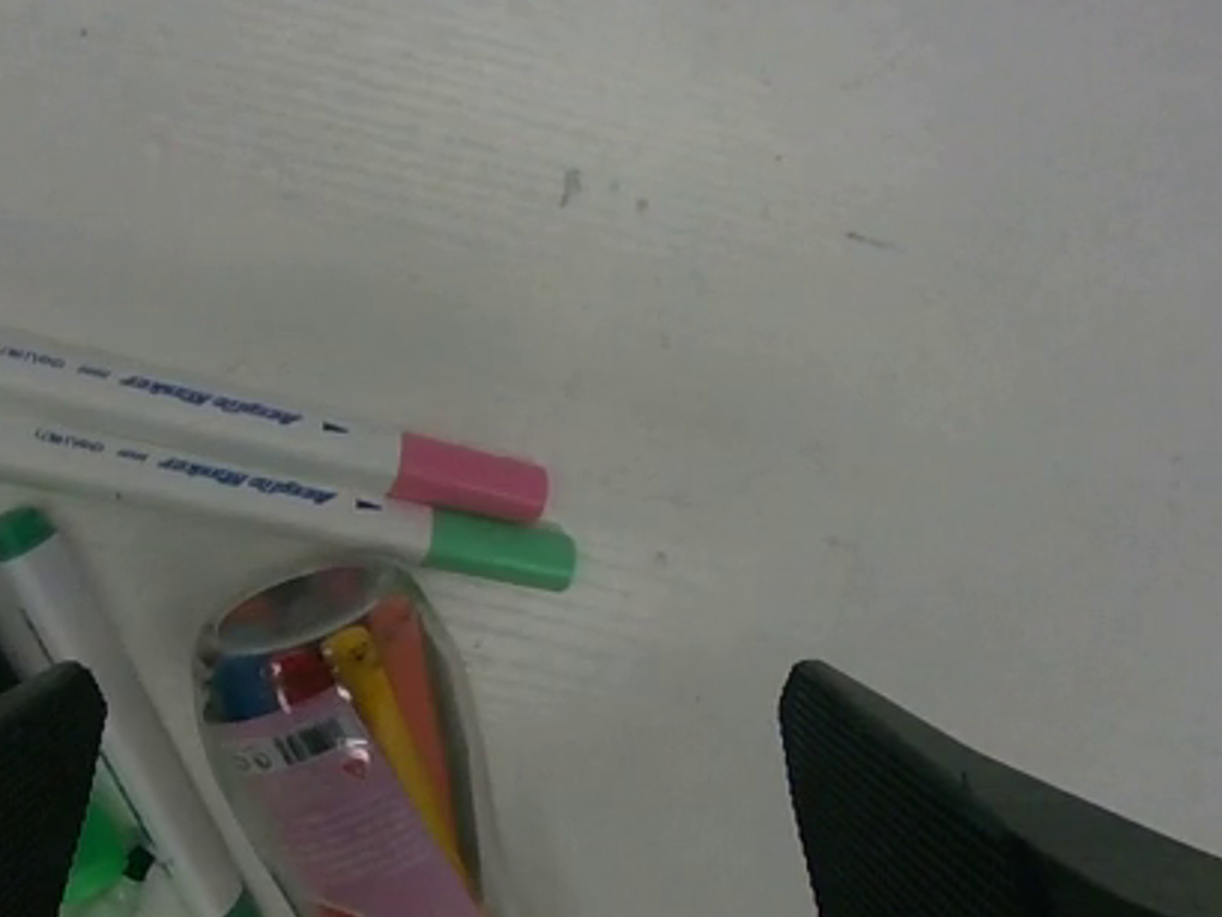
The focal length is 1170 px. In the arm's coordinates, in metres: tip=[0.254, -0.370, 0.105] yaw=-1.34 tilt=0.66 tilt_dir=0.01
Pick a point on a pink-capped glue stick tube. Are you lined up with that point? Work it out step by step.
Pink-capped glue stick tube: at (380, 867)
Where the gripper would land if it went straight down: (383, 646)
Error right in the picture ≈ -0.001 m
Error up in the picture ≈ -0.041 m
Picture right, in the arm's axes = (cos(yaw), sin(yaw)) = (cos(-1.34), sin(-1.34)) = (0.229, -0.973)
Picture up, in the arm's axes = (-sin(yaw), cos(yaw)) = (0.973, 0.229)
Move = error right × picture right + error up × picture up = -0.001 × (0.229, -0.973) + (-0.041) × (0.973, 0.229) = (-0.040, -0.008) m
New position = tip + move = (0.254, -0.370) + (-0.040, -0.008) = (0.214, -0.378) m
Length of the move = √((-0.040)² + (-0.008)²) = 0.041 m
Lined up (within 0.02 m)? 0.041 ≥ 0.02, so no
